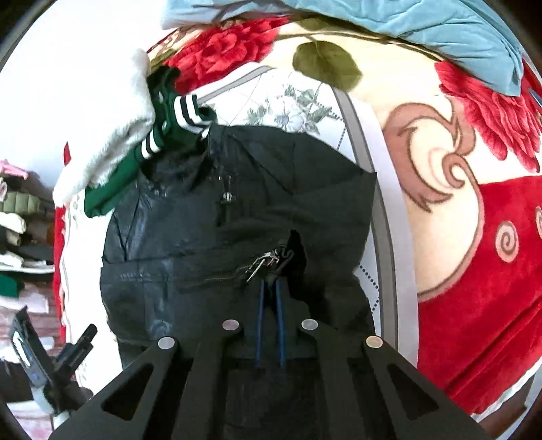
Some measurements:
Please tell me the depth of the green striped garment at (169,135) as seen from the camera. Report lengths in cm.
Answer: ~29.3 centimeters
Please tell me the depth of the black jacket at (237,216) as seen from the camera. Report lengths in cm.
Answer: ~25.2 centimeters
Please tell me the depth of the surface at (304,340) as seen from the camera. Report lengths in cm.
Answer: ~7.1 centimeters
Please tell me the depth of the surface at (328,232) as seen from the camera. Report lengths in cm.
Answer: ~20.5 centimeters
Please tell me the depth of the surface at (102,214) as seen from the camera. Report lengths in cm.
Answer: ~35.9 centimeters
Please tell me the depth of the surface at (154,255) as seen from the camera. Report lengths in cm.
Answer: ~28.0 centimeters
